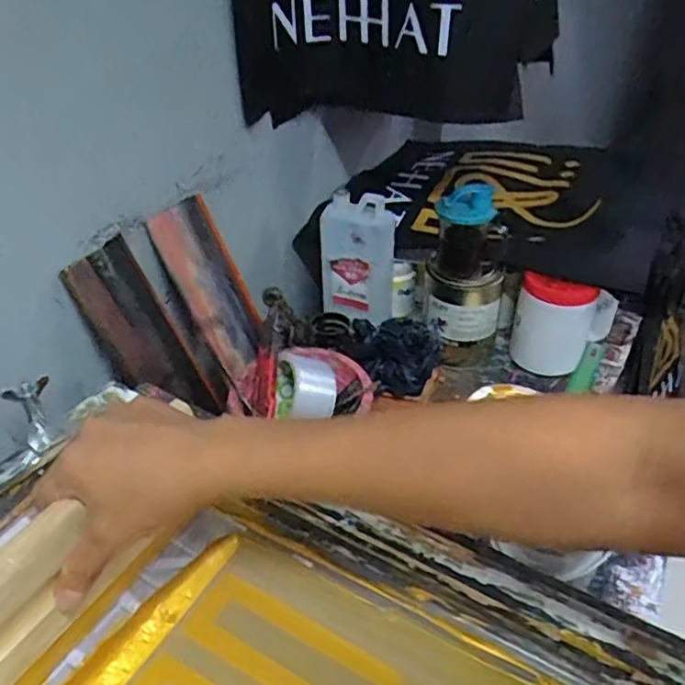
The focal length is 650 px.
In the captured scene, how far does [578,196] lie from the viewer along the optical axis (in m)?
1.041

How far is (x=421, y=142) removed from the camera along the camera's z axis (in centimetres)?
122.9

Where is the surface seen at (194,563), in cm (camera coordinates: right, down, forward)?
(-11.5, 17.1, 50.4)

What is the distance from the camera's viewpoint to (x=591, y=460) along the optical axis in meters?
0.301

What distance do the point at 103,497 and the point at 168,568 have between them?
150 mm

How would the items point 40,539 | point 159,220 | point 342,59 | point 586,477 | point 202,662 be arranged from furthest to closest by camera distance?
point 342,59
point 159,220
point 202,662
point 40,539
point 586,477

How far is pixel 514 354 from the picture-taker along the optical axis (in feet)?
3.377

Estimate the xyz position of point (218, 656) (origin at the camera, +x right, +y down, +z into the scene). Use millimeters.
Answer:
(-85, 214, 444)

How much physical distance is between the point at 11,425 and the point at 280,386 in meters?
0.286

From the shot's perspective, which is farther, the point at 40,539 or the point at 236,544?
the point at 236,544

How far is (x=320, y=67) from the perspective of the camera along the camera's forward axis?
920 mm

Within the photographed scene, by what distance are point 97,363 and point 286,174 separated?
425 mm

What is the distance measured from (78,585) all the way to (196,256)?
0.466 m

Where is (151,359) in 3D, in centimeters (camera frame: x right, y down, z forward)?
(-20.9, 1.9, 71.4)

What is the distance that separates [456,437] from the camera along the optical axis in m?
0.329

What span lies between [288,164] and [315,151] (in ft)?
0.192

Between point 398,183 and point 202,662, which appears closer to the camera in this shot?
point 202,662

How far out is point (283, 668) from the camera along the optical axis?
1.442ft

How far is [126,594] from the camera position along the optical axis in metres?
0.484

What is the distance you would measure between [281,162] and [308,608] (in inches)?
26.76

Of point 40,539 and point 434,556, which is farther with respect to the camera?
point 434,556

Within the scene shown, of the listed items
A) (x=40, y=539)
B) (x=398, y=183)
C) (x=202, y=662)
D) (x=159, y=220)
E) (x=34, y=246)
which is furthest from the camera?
(x=398, y=183)

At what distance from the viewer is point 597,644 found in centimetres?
41.7
